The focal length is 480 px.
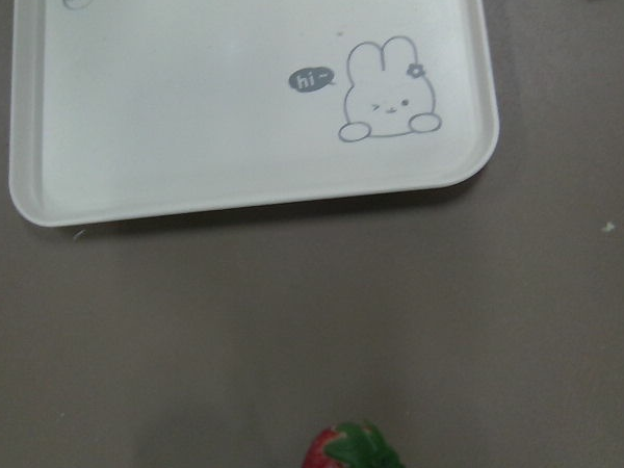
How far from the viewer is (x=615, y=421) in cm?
24.7

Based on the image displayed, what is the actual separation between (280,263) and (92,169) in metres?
0.143

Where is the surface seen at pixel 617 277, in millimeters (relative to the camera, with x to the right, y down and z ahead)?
(162, 23, 257)

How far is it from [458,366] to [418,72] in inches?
6.76

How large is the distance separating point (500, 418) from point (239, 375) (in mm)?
146

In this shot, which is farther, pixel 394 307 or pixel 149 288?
pixel 149 288

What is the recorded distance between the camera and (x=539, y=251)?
26.5 centimetres

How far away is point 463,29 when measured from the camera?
0.287 m

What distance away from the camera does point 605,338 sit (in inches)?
9.97

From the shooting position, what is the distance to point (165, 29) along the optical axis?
1.058 feet

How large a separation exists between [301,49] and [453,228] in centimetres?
14.6

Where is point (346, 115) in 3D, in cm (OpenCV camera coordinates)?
(2.1, -7.2, 29.2)

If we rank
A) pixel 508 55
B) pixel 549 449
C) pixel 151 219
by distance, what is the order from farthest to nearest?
pixel 151 219 > pixel 508 55 > pixel 549 449

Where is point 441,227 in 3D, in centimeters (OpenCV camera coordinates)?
(7.4, -0.4, 27.5)

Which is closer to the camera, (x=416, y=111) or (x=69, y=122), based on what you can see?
(x=416, y=111)

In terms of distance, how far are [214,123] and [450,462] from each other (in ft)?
0.792

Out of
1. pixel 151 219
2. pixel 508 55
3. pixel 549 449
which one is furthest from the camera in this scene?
pixel 151 219

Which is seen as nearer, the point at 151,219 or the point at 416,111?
the point at 416,111

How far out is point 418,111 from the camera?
0.285 m

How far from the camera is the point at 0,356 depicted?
31.2 cm

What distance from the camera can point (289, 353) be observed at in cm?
28.0

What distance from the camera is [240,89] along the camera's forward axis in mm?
307

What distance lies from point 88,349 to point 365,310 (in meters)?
0.176
